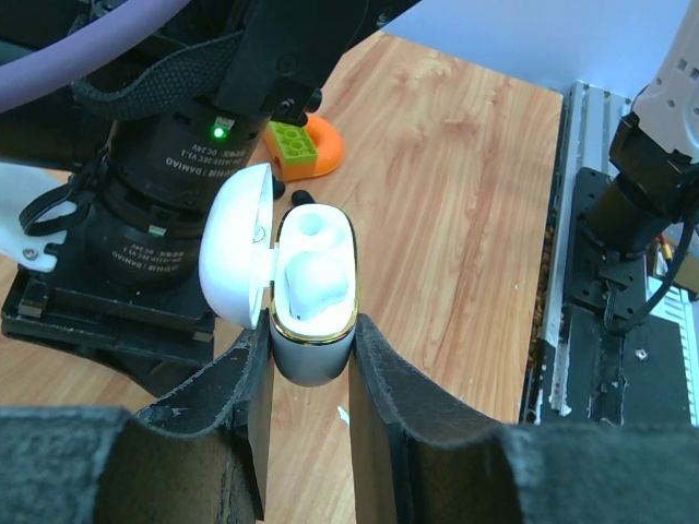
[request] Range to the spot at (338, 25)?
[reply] around 13.7 centimetres
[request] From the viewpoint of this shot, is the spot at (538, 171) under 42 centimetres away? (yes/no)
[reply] no
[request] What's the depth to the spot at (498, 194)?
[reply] around 50.3 centimetres
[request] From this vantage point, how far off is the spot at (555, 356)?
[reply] around 39.2 centimetres
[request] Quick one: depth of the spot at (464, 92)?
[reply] around 61.5 centimetres
